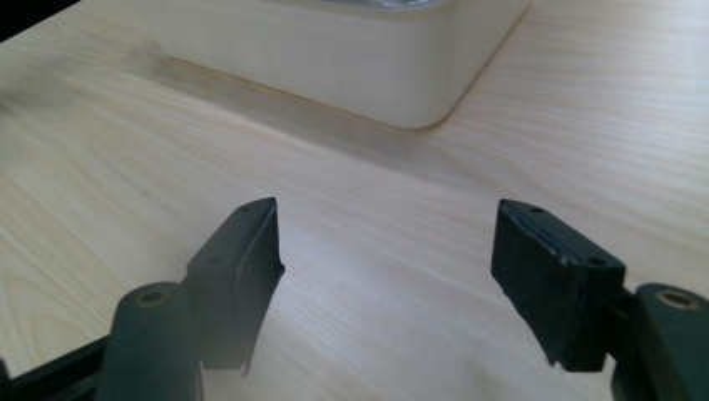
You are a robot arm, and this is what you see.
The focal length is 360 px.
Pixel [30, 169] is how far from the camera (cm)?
26.4 cm
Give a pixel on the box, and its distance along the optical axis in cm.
[351, 57], 18.8 cm
